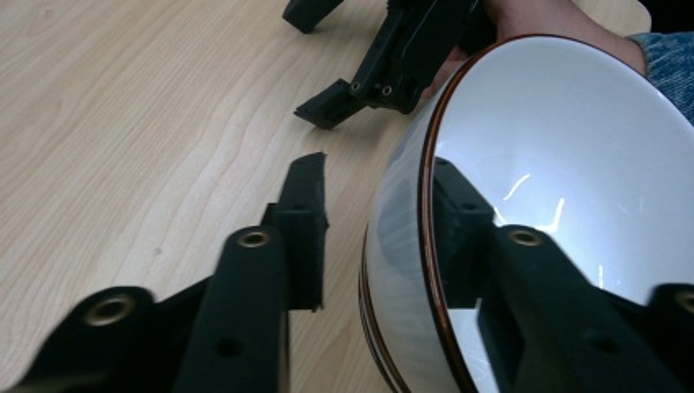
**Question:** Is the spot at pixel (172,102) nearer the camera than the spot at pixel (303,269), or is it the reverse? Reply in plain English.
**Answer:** That's the spot at pixel (303,269).

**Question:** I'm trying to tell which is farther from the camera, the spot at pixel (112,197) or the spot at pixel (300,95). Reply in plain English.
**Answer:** The spot at pixel (300,95), I'd say.

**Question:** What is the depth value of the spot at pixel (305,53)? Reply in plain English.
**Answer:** 0.258 m from the camera.

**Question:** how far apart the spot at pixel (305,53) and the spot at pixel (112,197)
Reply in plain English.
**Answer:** Looks like 0.159 m.

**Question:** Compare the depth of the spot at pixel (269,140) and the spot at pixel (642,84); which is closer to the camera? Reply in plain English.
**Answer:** The spot at pixel (642,84) is nearer the lens.

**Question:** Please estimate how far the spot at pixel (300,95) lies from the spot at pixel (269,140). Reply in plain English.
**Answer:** Around 0.040 m.

